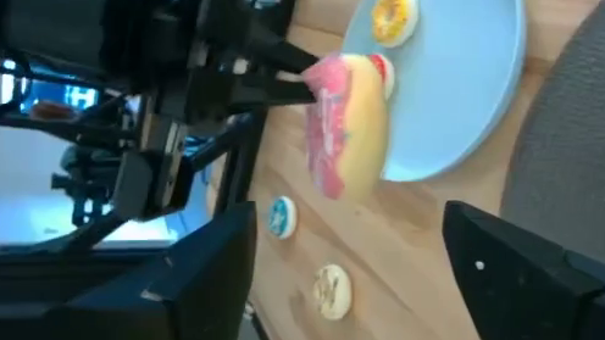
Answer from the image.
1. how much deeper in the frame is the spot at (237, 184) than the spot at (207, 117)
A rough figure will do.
The front-to-back separation from the spot at (207, 117) back to the spot at (237, 184) is 397 millimetres.
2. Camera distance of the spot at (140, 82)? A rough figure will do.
The spot at (140, 82) sits 189 millimetres from the camera.
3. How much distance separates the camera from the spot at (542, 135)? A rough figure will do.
Looking through the camera, the spot at (542, 135) is about 221 millimetres away.
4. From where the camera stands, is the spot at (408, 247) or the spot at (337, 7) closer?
Comparing how far the spot at (408, 247) and the spot at (337, 7) are from the camera, the nearer is the spot at (408, 247).
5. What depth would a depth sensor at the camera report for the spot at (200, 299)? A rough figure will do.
The spot at (200, 299) lies at roughly 69 millimetres from the camera.
